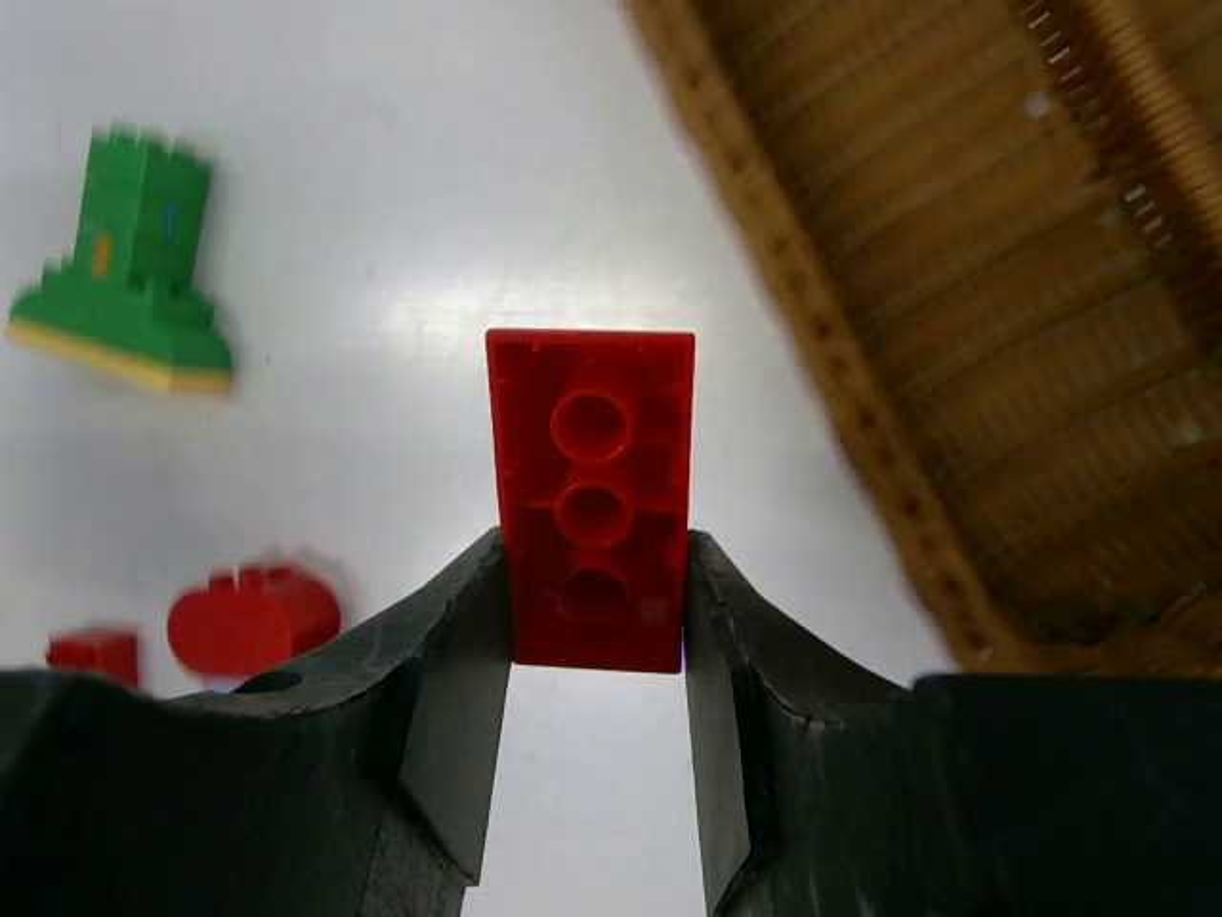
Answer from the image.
Viewed from the camera, which direction does the red lego brick at (592, 405) move if it trades places with the green lego at (117, 310): right or left?
=> left
Answer false or true: the red lego brick at (592, 405) is to the left of the green lego at (117, 310).
=> false
